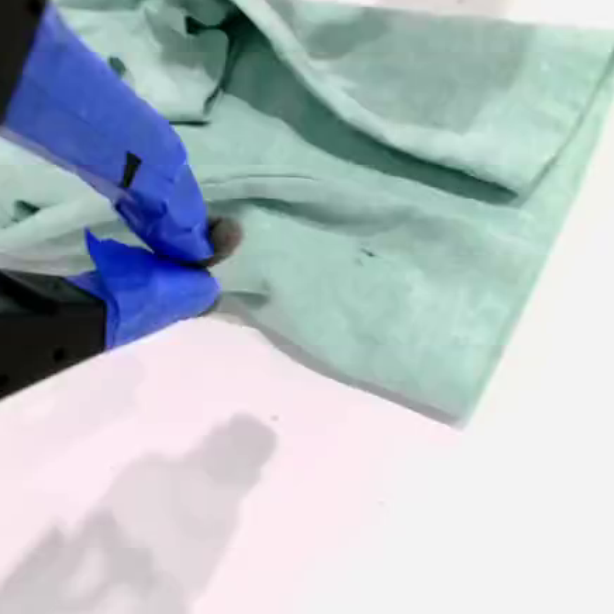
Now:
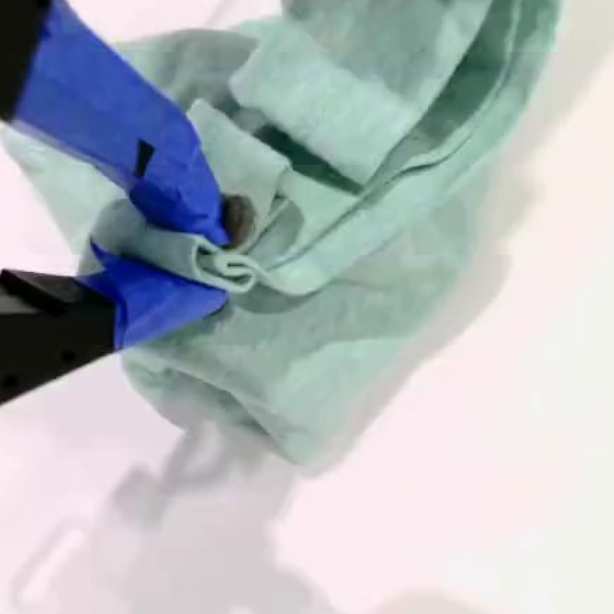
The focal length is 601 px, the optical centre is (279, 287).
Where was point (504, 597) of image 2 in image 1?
[286, 416]
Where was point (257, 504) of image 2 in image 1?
[75, 395]
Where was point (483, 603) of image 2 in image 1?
[270, 424]
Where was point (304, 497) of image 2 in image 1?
[121, 379]
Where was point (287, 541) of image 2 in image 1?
[104, 418]
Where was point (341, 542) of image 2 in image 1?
[153, 408]
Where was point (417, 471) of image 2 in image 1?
[219, 338]
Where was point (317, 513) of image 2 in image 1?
[132, 389]
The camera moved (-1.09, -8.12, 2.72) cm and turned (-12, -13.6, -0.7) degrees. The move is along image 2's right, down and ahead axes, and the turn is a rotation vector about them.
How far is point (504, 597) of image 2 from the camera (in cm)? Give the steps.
In image 1: (286, 416)
Lens distortion: too large to triangulate
Depth by eye ≈ 15.6 cm
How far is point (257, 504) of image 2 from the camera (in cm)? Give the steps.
In image 1: (75, 395)
Lens distortion: too large to triangulate
Depth by eye ≈ 19.3 cm
